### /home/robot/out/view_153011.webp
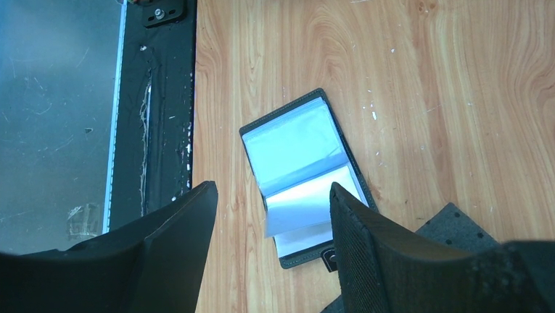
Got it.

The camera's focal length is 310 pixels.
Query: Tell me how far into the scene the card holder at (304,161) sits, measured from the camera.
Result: It's about 31.2 cm away.
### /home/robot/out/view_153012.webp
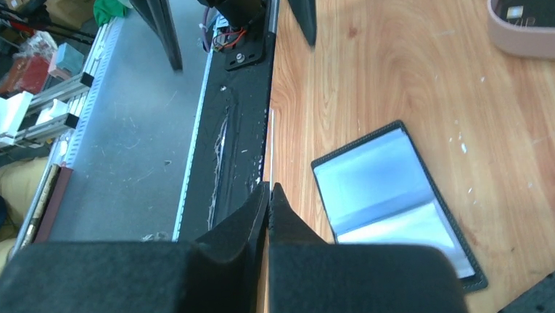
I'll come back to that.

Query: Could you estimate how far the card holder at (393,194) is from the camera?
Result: About 27.6 cm.
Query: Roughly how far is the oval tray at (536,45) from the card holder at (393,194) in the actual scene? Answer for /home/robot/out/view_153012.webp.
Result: Estimated: 16.7 cm.
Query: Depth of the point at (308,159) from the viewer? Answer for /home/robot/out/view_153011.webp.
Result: Somewhere near 31.1 cm.
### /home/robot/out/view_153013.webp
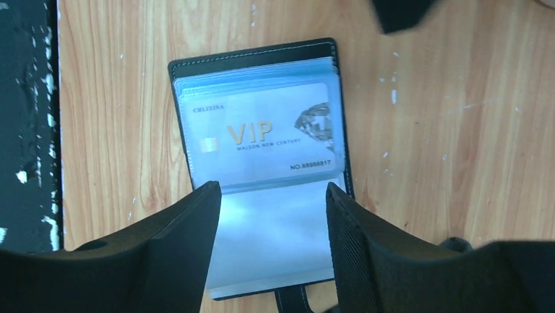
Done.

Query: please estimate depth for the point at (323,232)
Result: Maybe 20.4 cm.
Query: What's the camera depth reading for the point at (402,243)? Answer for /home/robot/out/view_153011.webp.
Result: It's roughly 7.7 cm from the lens.
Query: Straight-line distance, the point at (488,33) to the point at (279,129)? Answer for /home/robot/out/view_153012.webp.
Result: roughly 23.9 cm
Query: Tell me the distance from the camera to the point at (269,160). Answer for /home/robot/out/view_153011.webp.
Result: 32.5 cm.
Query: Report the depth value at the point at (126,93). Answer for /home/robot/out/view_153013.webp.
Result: Roughly 19.5 cm.
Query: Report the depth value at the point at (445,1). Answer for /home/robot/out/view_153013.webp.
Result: It's about 18.9 cm away.
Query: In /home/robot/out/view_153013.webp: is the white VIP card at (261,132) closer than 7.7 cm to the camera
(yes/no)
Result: no
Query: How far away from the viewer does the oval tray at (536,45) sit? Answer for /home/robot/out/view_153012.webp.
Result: It's roughly 24.7 cm from the lens.
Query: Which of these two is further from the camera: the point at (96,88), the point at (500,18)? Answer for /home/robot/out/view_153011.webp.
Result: The point at (96,88) is further.
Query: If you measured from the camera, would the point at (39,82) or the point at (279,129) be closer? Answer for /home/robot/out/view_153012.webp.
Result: Looks like the point at (279,129).
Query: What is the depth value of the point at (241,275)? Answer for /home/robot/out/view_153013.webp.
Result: That's 20.5 cm.
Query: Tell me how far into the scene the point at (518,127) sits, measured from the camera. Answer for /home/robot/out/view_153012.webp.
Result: Somewhere near 25.4 cm.
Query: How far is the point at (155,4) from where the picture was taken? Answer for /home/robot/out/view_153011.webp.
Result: 43.4 cm.
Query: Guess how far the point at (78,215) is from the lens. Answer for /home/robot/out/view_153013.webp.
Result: Somewhere near 20.8 cm.
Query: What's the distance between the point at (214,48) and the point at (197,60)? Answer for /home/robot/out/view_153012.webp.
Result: Around 4.1 cm, point to point.
